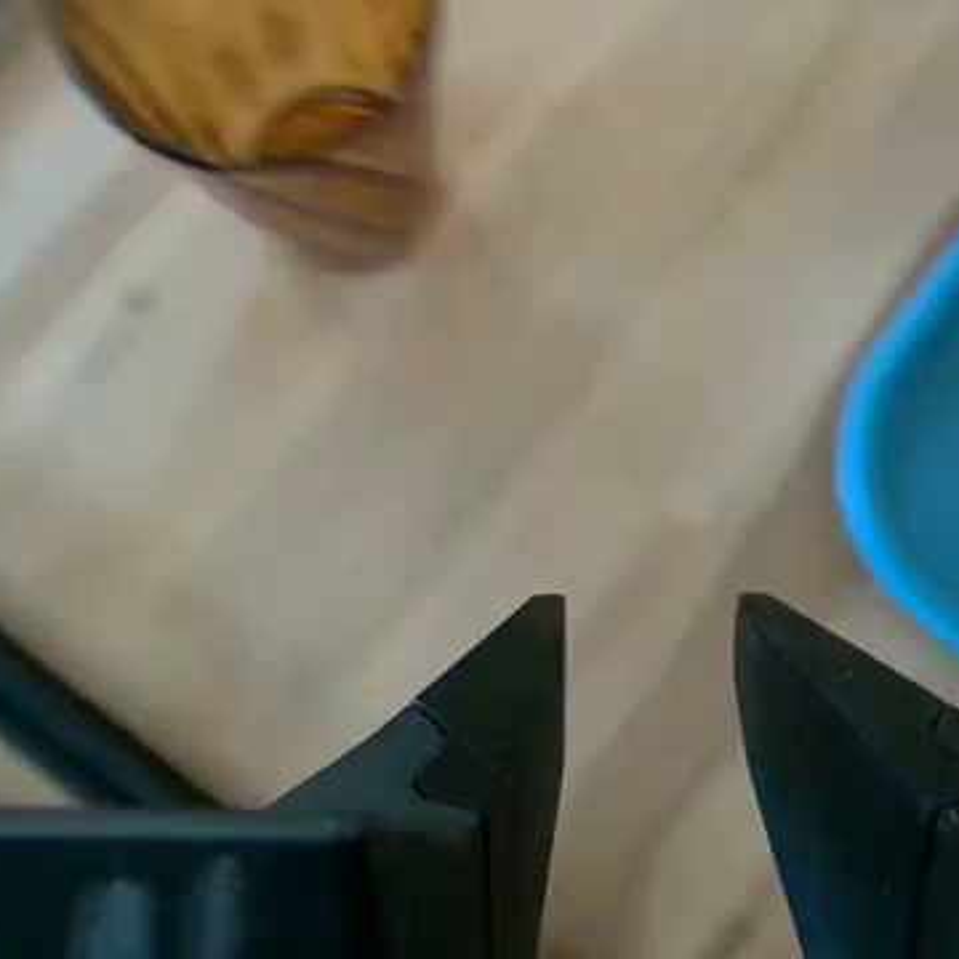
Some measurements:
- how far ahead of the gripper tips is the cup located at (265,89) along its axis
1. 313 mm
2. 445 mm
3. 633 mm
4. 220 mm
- 4
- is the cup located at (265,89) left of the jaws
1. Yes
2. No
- 1
